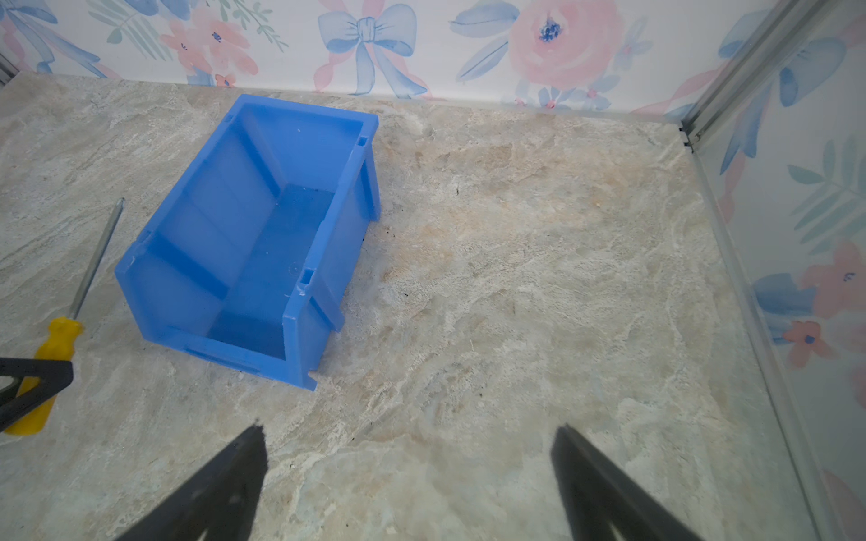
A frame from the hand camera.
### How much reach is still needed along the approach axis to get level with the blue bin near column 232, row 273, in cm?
Approximately 24.2 centimeters

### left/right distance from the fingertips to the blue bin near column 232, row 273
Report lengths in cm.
Left: 21.2 centimeters

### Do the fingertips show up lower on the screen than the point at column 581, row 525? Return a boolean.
False

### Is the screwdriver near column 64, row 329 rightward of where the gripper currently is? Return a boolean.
False

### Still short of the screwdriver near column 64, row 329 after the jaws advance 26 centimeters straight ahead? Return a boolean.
False

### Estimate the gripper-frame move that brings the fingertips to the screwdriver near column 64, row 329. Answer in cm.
Left: 24.6 centimeters, down: 4.0 centimeters, forward: 10.6 centimeters

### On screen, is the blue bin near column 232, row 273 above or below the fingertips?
Above

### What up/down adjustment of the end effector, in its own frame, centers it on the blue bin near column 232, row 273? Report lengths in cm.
Down: 6.8 centimeters

